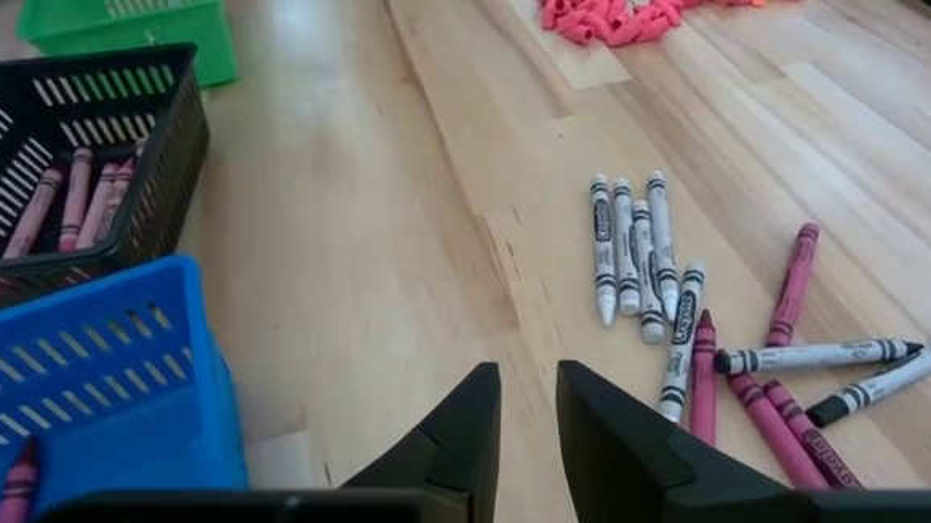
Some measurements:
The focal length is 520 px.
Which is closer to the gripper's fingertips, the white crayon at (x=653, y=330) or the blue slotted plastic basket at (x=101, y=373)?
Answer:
the white crayon
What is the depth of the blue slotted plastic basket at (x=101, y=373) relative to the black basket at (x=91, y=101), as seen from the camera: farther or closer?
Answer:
closer
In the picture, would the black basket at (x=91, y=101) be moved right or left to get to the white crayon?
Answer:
right
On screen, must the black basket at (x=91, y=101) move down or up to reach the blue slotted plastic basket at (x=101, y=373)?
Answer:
down
